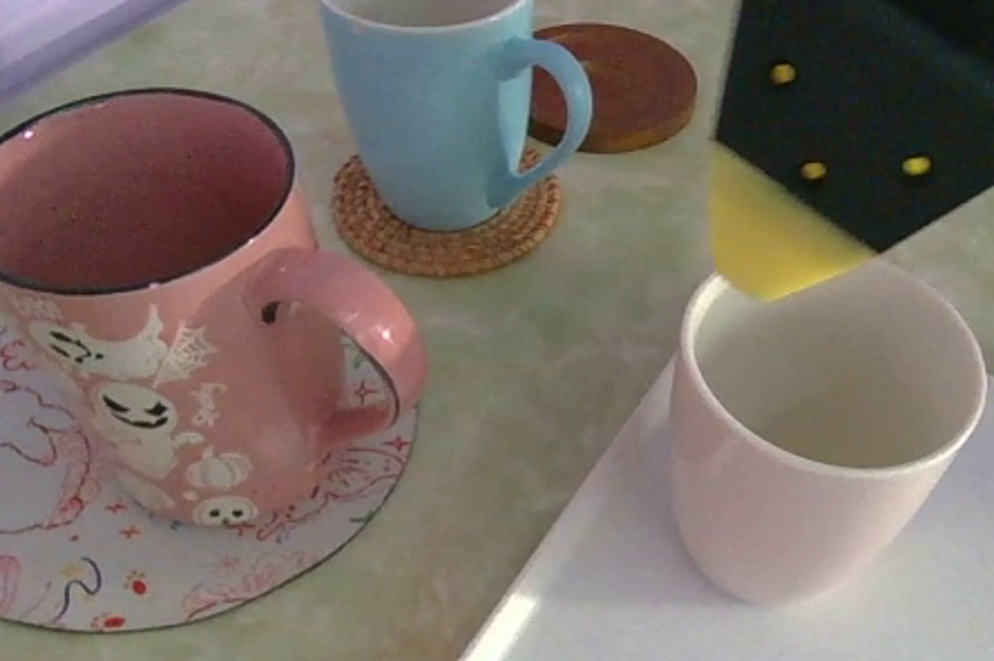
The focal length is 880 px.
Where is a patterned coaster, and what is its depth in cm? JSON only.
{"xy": [27, 512], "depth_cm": 30.3}
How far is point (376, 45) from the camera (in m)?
0.32
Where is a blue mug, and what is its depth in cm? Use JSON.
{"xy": [441, 99], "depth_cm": 33.3}
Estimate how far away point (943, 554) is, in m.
0.31
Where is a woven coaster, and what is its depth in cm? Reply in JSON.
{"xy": [445, 253], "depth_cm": 39.2}
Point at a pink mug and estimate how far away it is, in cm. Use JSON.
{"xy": [173, 311], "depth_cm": 22.0}
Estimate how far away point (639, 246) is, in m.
0.41
